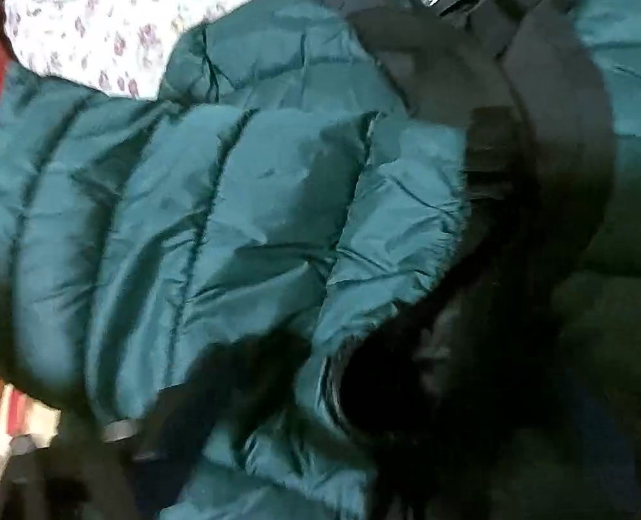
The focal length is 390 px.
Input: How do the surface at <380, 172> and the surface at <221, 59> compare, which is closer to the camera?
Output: surface at <380, 172>
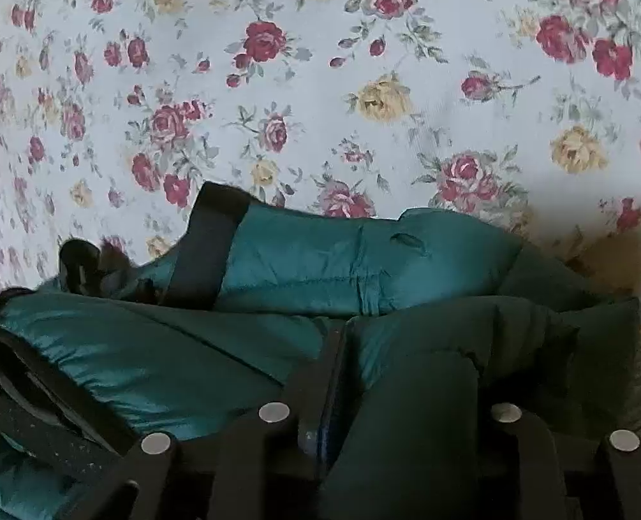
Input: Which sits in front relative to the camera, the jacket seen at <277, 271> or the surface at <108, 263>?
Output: jacket seen at <277, 271>
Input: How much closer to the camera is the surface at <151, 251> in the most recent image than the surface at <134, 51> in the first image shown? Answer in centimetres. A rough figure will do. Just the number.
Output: 9
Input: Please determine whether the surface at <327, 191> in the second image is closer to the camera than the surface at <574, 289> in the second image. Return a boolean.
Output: false
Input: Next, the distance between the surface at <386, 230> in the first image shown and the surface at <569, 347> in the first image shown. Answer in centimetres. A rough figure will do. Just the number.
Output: 7
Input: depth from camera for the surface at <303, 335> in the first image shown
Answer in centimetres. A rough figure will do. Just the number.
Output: 13
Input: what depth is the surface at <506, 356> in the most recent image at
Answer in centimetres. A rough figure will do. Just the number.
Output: 10
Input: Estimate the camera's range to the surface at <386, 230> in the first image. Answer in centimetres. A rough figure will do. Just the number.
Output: 12
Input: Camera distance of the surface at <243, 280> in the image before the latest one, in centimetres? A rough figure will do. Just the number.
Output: 13
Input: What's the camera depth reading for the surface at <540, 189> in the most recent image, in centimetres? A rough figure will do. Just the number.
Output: 16
